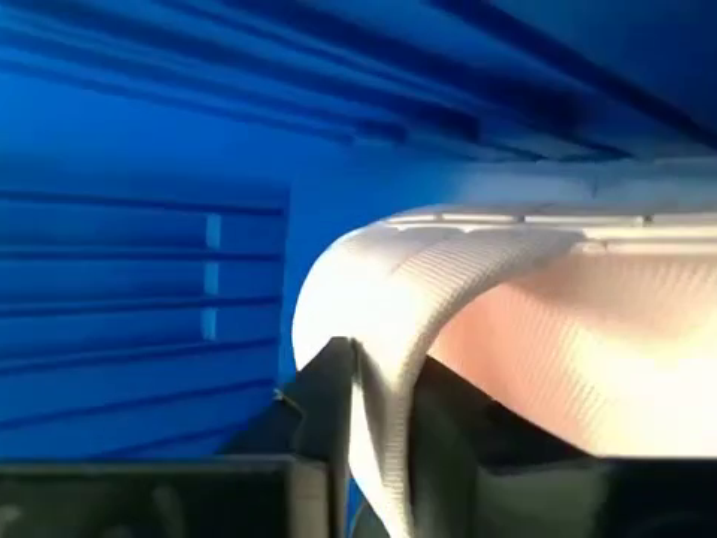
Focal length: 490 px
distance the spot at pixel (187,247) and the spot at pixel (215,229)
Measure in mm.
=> Around 15 mm
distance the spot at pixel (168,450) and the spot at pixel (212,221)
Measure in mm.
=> Around 109 mm
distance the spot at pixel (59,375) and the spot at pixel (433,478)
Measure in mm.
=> Around 177 mm
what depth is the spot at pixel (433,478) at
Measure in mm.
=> Around 70 mm
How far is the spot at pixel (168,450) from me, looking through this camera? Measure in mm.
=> Around 220 mm
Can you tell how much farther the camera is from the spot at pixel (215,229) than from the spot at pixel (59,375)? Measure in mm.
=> Around 32 mm
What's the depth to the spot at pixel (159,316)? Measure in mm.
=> Around 210 mm
